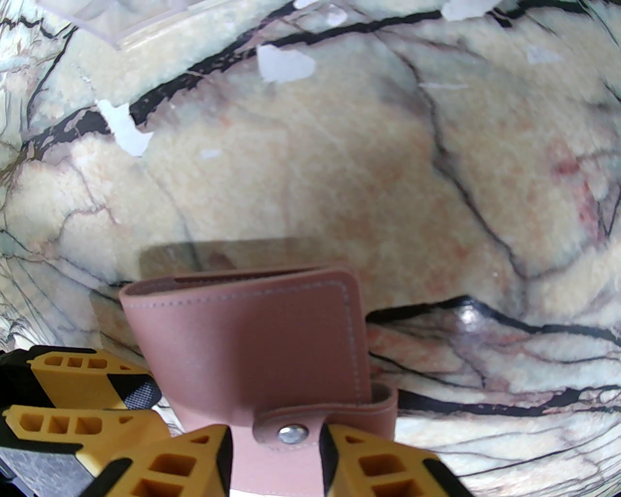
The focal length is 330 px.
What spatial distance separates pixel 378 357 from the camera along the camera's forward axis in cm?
9.1

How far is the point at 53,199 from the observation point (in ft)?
0.387

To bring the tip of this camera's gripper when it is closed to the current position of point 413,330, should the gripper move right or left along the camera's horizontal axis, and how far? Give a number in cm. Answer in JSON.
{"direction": "right", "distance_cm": 3.5}

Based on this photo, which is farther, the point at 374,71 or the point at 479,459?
the point at 479,459

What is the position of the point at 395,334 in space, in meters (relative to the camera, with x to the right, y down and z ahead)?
(0.033, 0.024, 0.087)

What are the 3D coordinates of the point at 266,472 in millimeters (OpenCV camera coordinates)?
(-6, 87, 105)

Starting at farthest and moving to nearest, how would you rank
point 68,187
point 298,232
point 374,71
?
point 68,187 > point 298,232 > point 374,71

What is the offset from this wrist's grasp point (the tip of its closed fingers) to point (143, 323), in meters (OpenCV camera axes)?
(-0.044, -0.027, 0.002)

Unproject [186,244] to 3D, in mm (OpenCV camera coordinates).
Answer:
(-30, -2, 100)

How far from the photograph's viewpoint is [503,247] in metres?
0.069

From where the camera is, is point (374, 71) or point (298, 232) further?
point (298, 232)

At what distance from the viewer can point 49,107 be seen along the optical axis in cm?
10.2

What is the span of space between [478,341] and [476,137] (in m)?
0.057

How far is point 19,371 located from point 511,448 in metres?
0.218

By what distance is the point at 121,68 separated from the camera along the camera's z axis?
0.281ft

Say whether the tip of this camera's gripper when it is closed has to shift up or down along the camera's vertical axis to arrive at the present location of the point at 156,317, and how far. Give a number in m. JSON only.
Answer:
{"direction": "up", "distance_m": 0.030}

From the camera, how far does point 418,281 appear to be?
0.080 metres

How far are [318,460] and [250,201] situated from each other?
0.298ft

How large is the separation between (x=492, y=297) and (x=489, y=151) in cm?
3.9

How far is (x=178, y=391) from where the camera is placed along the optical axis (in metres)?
0.099

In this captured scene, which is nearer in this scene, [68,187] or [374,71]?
[374,71]

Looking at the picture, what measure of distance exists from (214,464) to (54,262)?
0.128m

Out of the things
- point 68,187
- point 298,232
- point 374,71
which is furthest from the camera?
point 68,187

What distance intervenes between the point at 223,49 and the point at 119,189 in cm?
5.9

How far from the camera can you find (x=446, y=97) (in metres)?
0.062

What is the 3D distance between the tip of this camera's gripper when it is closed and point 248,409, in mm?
13

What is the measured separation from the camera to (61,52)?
0.091m
